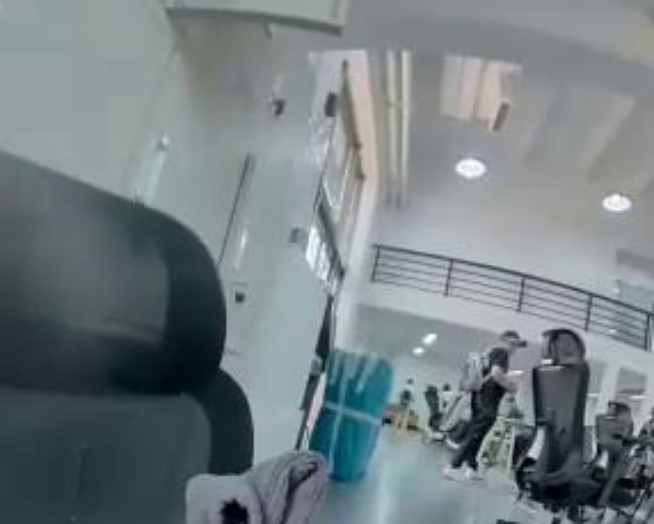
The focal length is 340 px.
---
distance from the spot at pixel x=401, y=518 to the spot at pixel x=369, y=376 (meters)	0.99
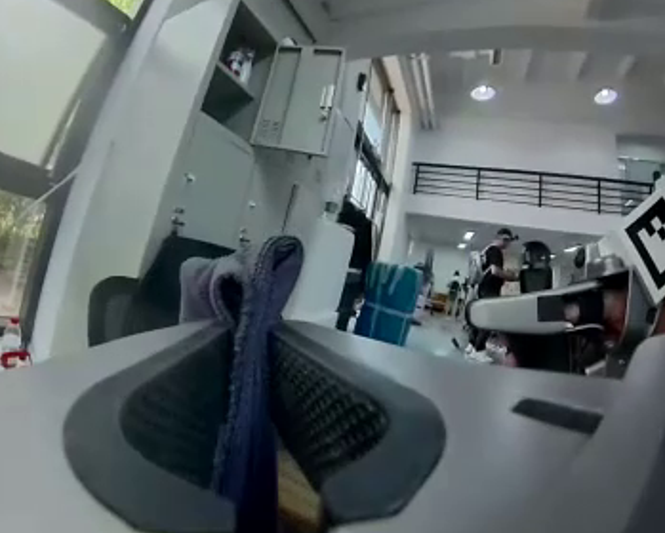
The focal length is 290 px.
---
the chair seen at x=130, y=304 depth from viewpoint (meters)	0.58
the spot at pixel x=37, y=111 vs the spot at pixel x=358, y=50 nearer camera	spot at pixel x=37, y=111
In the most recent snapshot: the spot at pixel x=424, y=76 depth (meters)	5.62
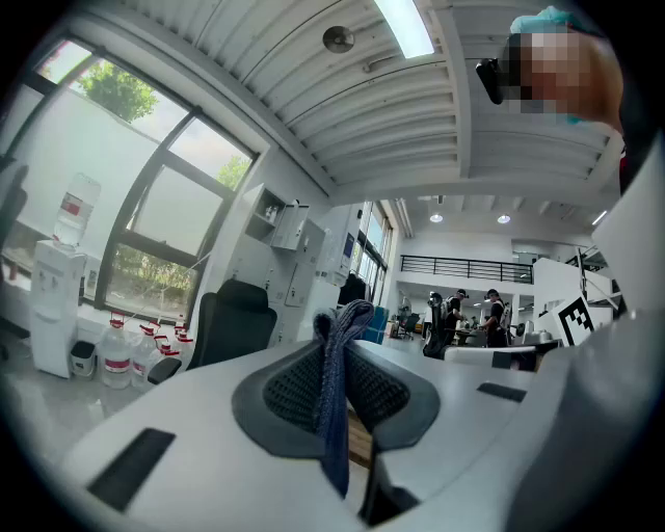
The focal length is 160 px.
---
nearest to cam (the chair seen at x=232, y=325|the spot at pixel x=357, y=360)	spot at pixel x=357, y=360
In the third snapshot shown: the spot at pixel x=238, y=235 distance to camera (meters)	1.09
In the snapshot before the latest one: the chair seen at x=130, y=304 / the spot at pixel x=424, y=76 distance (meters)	7.03
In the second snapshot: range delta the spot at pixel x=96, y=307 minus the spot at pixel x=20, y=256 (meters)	-0.28
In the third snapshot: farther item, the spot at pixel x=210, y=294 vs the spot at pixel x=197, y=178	spot at pixel x=197, y=178
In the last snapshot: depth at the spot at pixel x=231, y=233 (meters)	1.21
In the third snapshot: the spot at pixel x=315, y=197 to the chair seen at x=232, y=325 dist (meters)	2.13
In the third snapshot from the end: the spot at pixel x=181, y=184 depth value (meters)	0.56
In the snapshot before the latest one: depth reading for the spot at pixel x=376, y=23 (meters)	1.75
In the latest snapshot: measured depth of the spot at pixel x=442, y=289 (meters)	6.47
